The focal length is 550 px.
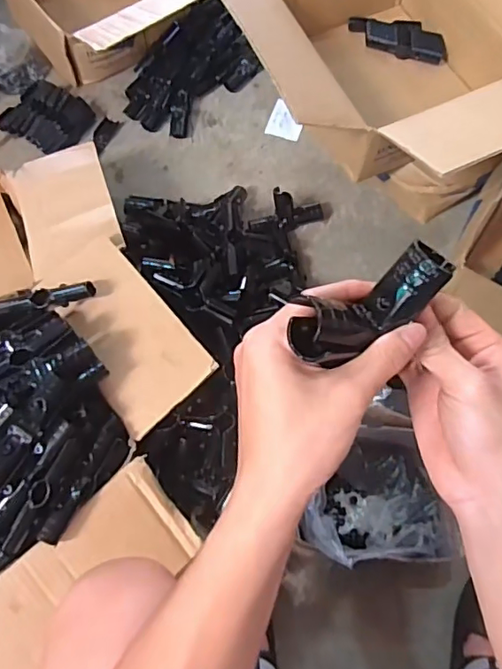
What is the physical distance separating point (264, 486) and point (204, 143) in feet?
2.783

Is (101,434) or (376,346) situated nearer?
(376,346)

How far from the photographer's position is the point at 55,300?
71.1 cm

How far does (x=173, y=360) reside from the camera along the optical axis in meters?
0.724

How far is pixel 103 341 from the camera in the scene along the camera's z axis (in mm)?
716

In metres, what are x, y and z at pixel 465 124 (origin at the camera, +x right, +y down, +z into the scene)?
(0.275, -0.271, 0.683)

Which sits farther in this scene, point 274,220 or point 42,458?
point 274,220

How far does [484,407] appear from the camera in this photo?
0.331m

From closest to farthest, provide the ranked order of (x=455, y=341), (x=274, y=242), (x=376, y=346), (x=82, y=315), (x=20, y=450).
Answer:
(x=376, y=346) < (x=455, y=341) < (x=20, y=450) < (x=82, y=315) < (x=274, y=242)

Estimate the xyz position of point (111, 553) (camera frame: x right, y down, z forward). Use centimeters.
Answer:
(-16.1, 24.4, 66.7)

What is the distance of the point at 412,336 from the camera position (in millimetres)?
330

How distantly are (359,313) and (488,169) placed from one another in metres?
0.674

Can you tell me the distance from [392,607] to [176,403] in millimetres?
371

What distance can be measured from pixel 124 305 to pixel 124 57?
24.15 inches

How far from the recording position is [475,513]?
1.170ft

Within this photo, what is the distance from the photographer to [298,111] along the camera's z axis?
0.655m

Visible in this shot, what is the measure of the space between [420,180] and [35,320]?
0.632 m

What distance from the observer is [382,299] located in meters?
0.339

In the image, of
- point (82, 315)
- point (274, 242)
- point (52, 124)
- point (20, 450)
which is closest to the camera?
point (20, 450)

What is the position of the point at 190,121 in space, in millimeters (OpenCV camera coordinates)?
(-120, -424, 1040)

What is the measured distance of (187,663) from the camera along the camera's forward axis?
0.302 meters

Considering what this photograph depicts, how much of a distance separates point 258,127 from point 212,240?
310 mm

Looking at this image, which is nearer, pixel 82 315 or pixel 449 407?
pixel 449 407
